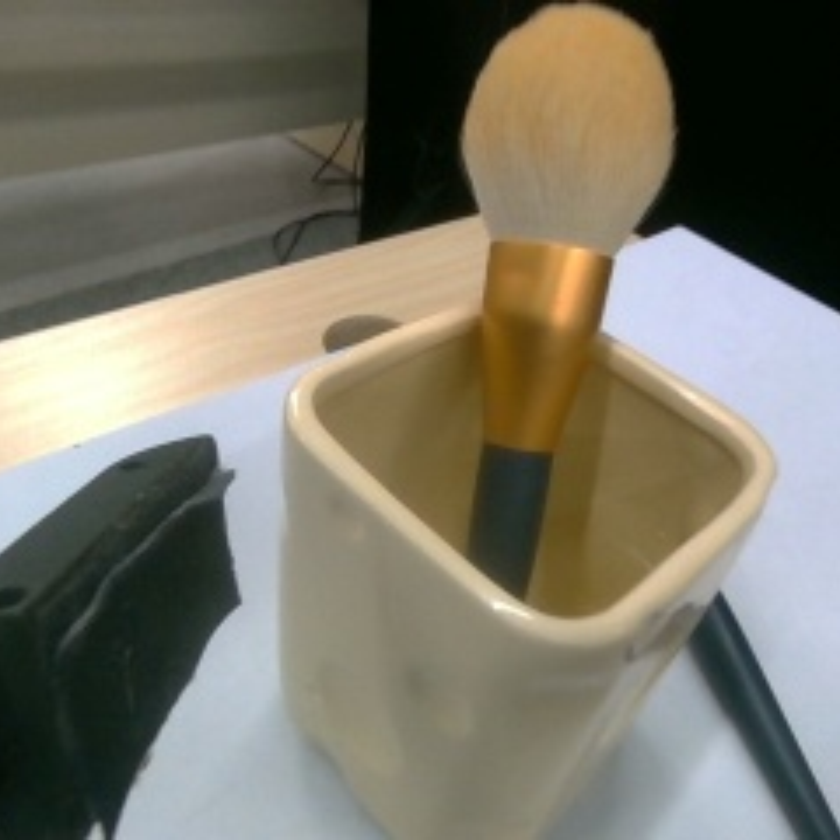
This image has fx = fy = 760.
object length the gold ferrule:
4 cm.
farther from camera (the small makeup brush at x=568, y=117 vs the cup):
The small makeup brush.
